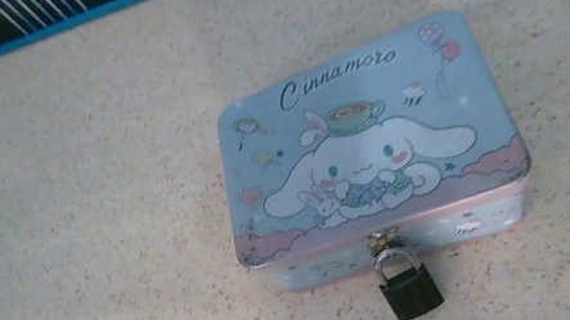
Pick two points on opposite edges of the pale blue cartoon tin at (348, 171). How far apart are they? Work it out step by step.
Real size ≈ 17.3 cm
Endpoints: (231, 219), (505, 107)
Size in pixels = √((505 - 231)² + (219 - 107)²) = 296 px
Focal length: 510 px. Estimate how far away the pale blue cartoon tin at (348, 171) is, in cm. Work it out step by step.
Depth = focal length × real size / size in pixels = 510 × 17.3 / 296 = 29.8 cm
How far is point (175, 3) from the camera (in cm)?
56.2
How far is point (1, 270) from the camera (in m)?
0.53
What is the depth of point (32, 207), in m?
0.54
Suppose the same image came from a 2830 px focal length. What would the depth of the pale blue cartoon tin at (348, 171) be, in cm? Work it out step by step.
Depth = focal length × real size / size in pixels = 2830 × 17.3 / 296 = 165.4 cm
